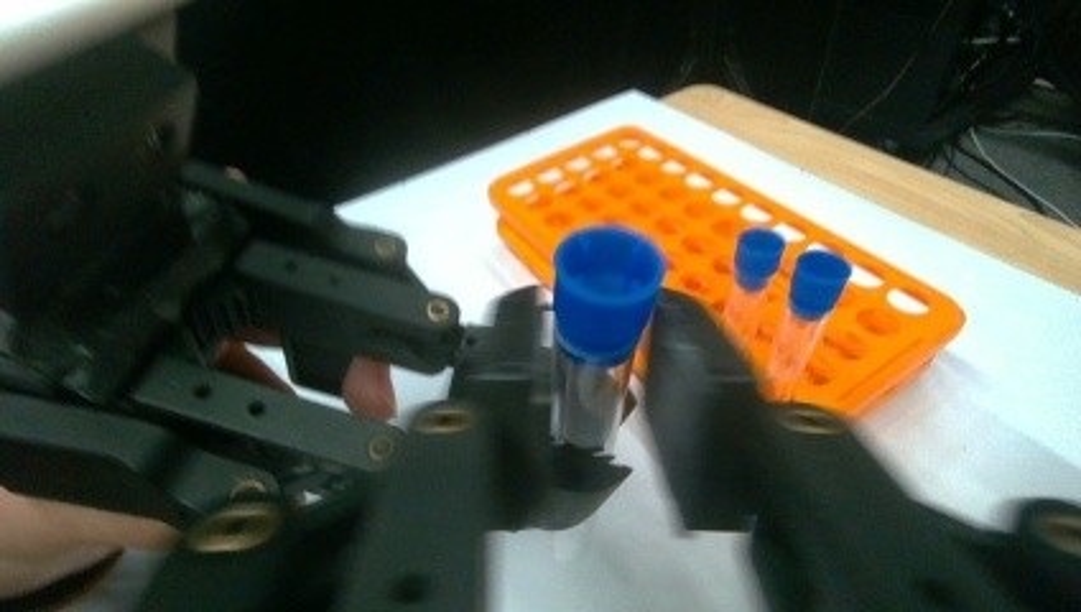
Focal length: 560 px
> Suppose a lens blur is added that grows stronger with distance from the camera. Which of the blue cap located at [824, 271] or the blue-capped tube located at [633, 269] would be less blurred?
the blue-capped tube
> To push the blue cap located at [824, 271] toward the blue-capped tube, which side of the blue cap located at [824, 271] does my hand go on, right or left, from the camera's view?
right
> Which is nearer the right edge of the frame, the blue cap located at [824, 271] or the blue-capped tube?
the blue cap
> With equal real widths, which would appear wider in the image: the blue-capped tube or the blue cap located at [824, 271]?
the blue-capped tube
